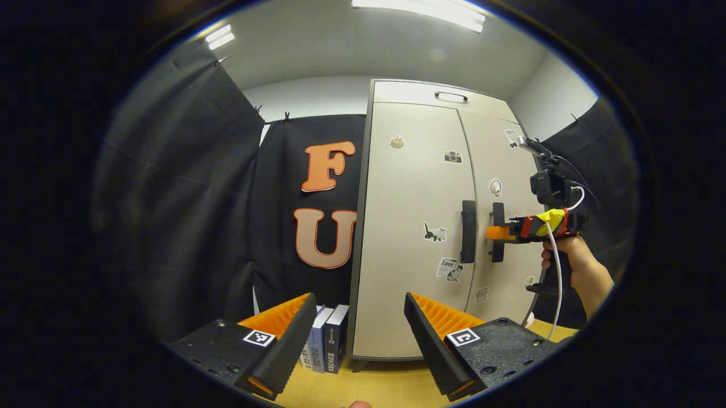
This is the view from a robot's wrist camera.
Could you check if point (469, 106) is closer to the camera than 20 centimetres?
no

distance from point (425, 313) to point (333, 130)? Roughly is fine. Don't use digits.
one hundred six centimetres

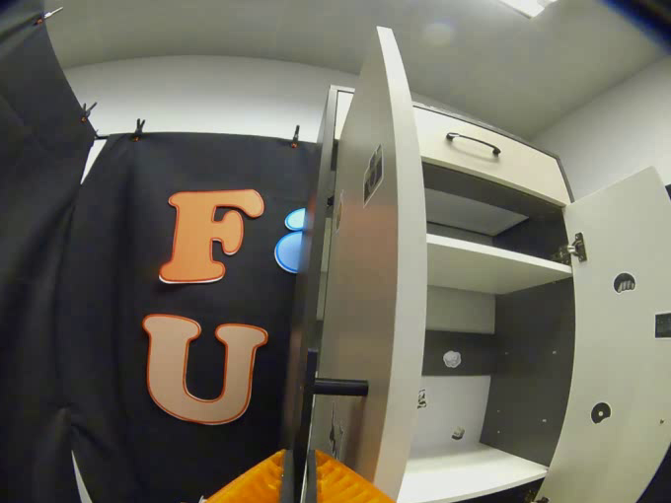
Could you check if point (470, 130) is closer to the camera than 20 centimetres?
no

distance from point (214, 245) to point (192, 370)? Roughly is fine. Don't use digits.
twenty-six centimetres

